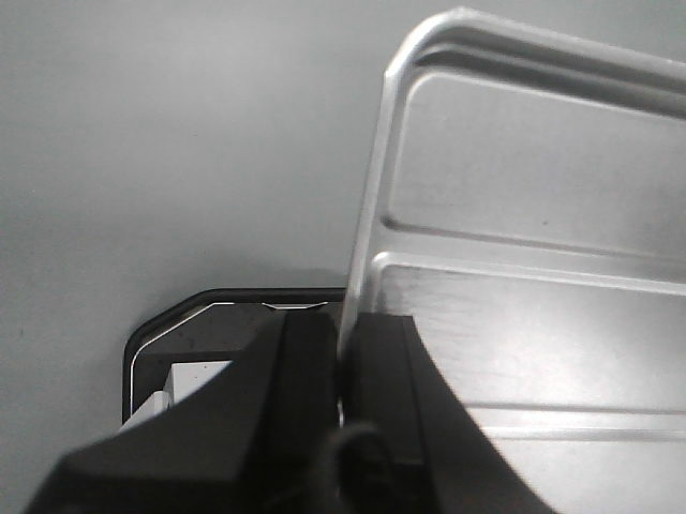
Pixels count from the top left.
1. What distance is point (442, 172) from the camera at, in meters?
0.146 meters
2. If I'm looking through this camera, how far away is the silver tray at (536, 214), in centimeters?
15.7 centimeters
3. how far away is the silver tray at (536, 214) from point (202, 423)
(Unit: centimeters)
11.7 centimeters
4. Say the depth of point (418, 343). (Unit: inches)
4.3 inches
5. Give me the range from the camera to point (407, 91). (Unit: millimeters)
141 millimeters
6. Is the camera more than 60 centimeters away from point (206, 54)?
yes
